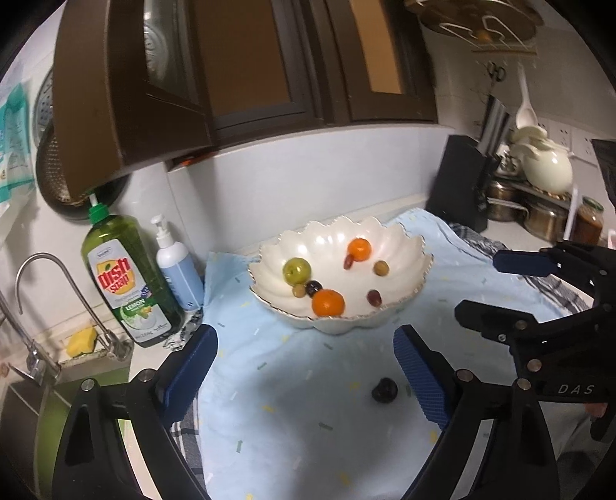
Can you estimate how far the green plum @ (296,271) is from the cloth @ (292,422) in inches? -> About 9.2 inches.
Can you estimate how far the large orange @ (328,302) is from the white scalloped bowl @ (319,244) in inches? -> About 7.2 inches.
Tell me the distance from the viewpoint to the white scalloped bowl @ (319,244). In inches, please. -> About 18.4 inches.
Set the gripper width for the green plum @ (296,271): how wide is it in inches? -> About 1.8 inches.
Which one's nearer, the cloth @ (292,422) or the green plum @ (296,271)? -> The cloth.
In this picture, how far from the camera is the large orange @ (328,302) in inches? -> About 12.1 inches.
